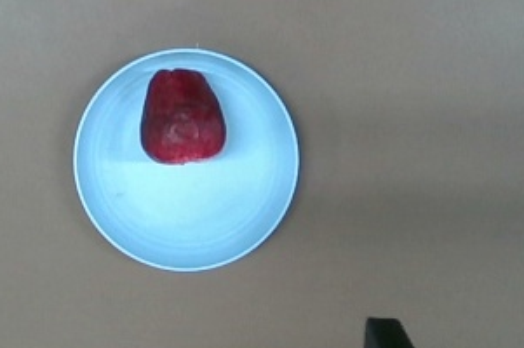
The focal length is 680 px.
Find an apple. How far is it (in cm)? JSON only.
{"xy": [181, 117], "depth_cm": 52.6}
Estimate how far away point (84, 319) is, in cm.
63.1
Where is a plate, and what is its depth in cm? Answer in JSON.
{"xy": [188, 209], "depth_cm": 61.8}
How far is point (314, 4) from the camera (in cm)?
61.1
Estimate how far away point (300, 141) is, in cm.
62.2
